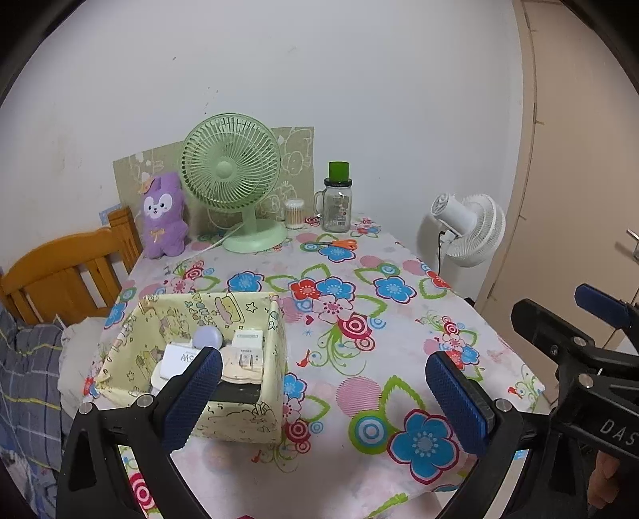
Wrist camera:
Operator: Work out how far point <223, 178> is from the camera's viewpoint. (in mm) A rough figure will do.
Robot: 418 millimetres
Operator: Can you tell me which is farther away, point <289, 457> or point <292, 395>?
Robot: Point <292, 395>
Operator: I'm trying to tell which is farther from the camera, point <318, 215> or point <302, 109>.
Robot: Point <318, 215>
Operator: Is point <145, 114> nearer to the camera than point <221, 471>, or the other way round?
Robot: Point <221, 471>
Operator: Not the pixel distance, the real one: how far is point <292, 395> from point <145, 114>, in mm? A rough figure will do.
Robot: 736 millimetres
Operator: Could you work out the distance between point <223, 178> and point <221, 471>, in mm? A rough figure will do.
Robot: 470 millimetres
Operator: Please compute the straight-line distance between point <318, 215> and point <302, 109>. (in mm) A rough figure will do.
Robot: 334 millimetres
